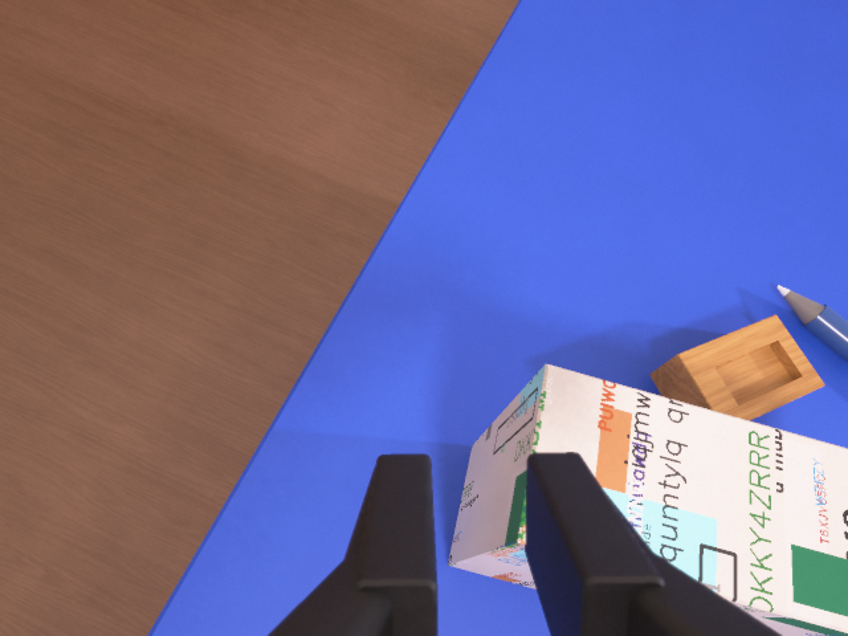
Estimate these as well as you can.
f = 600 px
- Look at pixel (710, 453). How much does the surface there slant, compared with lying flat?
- ~0°
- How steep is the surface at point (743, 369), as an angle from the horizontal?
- ~0°
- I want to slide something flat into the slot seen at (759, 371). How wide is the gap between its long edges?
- ~19 millimeters
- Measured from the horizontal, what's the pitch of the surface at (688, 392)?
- ~90°
